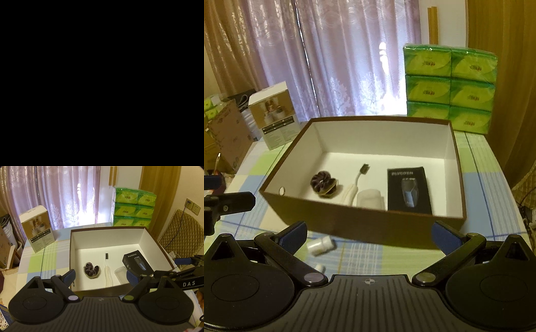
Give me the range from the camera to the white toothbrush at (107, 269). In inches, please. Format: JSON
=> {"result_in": 14.9}
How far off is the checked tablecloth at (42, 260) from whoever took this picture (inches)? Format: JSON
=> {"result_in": 15.0}
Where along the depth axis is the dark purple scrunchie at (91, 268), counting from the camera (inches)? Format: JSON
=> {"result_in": 13.9}
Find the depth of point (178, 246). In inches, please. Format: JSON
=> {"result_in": 27.0}
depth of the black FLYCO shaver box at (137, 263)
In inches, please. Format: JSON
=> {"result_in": 14.0}
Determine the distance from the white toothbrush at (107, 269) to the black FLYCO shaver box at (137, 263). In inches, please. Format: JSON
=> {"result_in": 4.8}
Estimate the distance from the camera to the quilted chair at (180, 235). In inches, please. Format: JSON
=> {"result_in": 25.4}
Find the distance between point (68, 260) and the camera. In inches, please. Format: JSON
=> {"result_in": 15.7}
